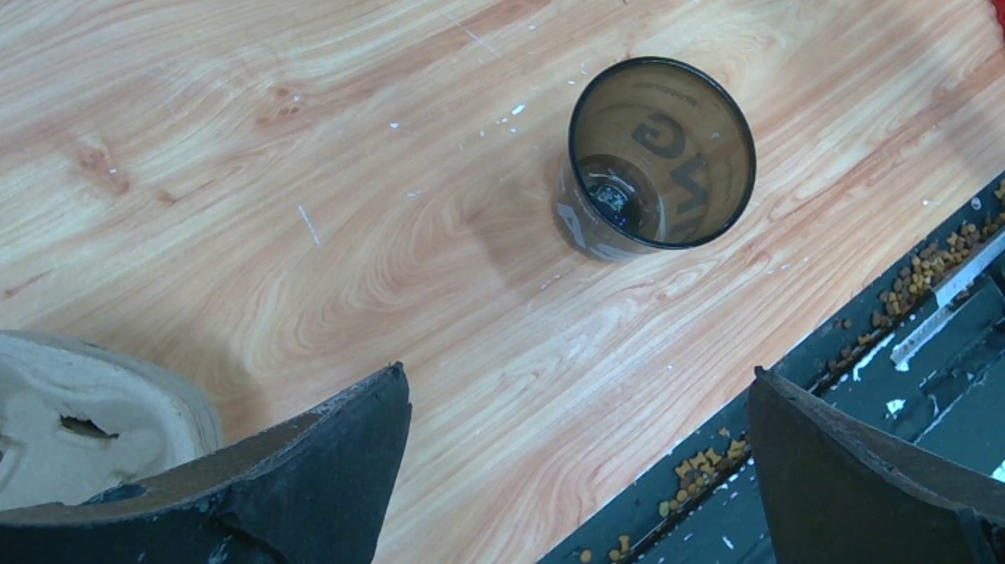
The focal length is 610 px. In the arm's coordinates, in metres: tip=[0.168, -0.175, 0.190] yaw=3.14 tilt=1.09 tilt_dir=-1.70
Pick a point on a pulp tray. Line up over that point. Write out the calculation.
Pulp tray: pixel (62, 415)
Going straight down, the gripper lands at: (494, 402)
Error right in the picture ≈ -0.174 m
Error up in the picture ≈ -0.010 m
Picture right, in the arm's axes = (cos(yaw), sin(yaw)) = (cos(3.14), sin(3.14)) = (-1.000, 0.002)
Picture up, in the arm's axes = (-sin(yaw), cos(yaw)) = (-0.002, -1.000)
Move = error right * picture right + error up * picture up = -0.174 * (-1.000, 0.002) + (-0.010) * (-0.002, -1.000) = (0.174, 0.010) m
Target = tip + move = (0.168, -0.175) + (0.174, 0.010) = (0.342, -0.165) m
Length of the move = sqrt(0.174^2 + 0.010^2) = 0.174 m
Lined up already (within 0.02 m)? 0.174 >= 0.02, so no
